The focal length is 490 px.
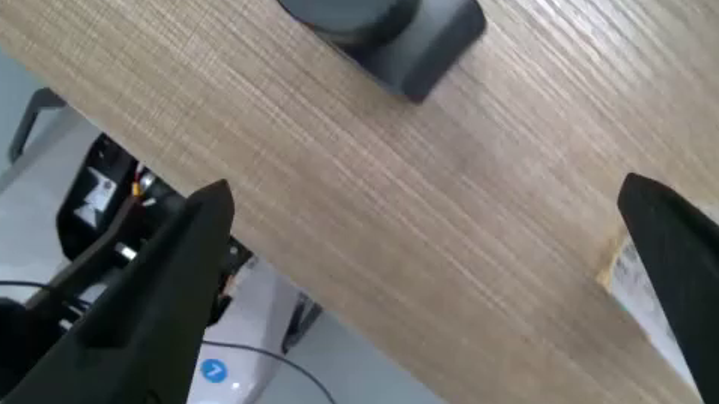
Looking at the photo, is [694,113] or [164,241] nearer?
[164,241]

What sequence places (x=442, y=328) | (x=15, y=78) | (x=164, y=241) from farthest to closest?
(x=15, y=78) → (x=442, y=328) → (x=164, y=241)

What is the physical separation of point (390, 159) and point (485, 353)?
0.112 m

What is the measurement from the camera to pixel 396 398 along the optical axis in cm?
113.8

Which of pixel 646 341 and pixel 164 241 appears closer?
pixel 164 241

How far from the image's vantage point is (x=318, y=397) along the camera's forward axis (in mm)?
1165

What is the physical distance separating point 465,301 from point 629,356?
3.49 inches

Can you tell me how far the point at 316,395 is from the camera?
1.165 meters

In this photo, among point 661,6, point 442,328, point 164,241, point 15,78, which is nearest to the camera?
point 164,241

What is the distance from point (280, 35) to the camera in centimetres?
23.0

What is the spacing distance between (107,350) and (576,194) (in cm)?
20.9

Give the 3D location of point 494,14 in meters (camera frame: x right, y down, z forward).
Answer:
(0.059, -0.082, 0.215)

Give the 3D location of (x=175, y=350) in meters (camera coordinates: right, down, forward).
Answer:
(-0.032, 0.026, 0.086)

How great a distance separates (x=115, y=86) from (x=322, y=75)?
0.338ft

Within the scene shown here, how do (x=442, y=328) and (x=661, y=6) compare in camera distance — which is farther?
(x=442, y=328)

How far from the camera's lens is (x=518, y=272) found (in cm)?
23.9

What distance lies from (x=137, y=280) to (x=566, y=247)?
20.2 centimetres

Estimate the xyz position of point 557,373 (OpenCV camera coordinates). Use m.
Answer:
(0.103, 0.089, 0.247)

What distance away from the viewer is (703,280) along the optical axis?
8.2cm

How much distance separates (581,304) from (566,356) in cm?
3.0

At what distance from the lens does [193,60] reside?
0.785 ft

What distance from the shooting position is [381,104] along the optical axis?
230 millimetres

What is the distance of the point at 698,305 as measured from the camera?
8.4 centimetres
